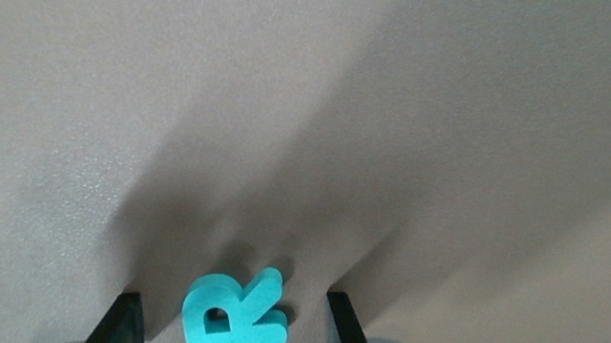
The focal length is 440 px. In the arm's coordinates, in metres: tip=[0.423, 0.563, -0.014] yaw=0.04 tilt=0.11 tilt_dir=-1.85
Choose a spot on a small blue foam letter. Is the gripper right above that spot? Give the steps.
Small blue foam letter: at (252, 325)
Going straight down, the gripper lands at: (234, 308)
Offset right in the image ≈ 0.007 m
Offset up in the image ≈ 0.004 m
Image right, in the arm's axes = (cos(yaw), sin(yaw)) = (cos(0.04), sin(0.04)) = (0.999, 0.040)
Image up, in the arm's axes = (-sin(yaw), cos(yaw)) = (-0.040, 0.999)
Move = offset right × image right + offset up × image up = 0.007 × (0.999, 0.040) + 0.004 × (-0.040, 0.999) = (0.007, 0.004) m
New position = tip + move = (0.423, 0.563) + (0.007, 0.004) = (0.430, 0.567) m
Length of the move = √(0.007² + 0.004²) = 0.008 m
Lined up (within 0.02 m)? 0.008 < 0.02, so yes
